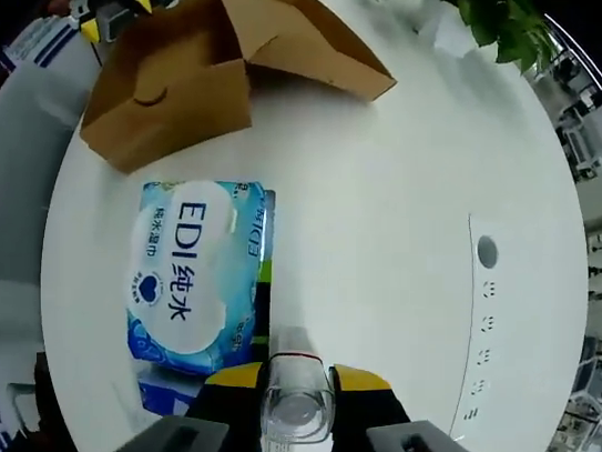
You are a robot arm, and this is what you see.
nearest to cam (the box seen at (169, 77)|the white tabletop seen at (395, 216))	the box
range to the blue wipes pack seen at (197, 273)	126 mm
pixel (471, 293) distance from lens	205 mm
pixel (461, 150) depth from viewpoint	251 mm
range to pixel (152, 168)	209 mm
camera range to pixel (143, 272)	122 mm
